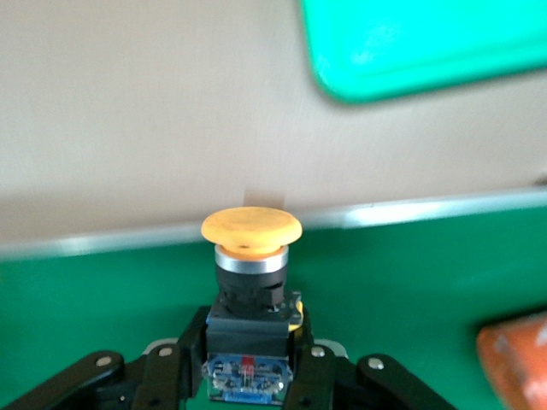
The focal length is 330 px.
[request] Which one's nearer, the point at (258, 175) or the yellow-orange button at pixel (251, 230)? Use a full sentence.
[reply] Depth-wise, of the point at (258, 175) and the yellow-orange button at pixel (251, 230), the nearer is the yellow-orange button at pixel (251, 230).
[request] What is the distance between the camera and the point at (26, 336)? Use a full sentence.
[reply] Looking through the camera, the point at (26, 336) is about 20.5 cm away.
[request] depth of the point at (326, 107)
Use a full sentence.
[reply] The point at (326, 107) lies at roughly 22.7 cm from the camera.
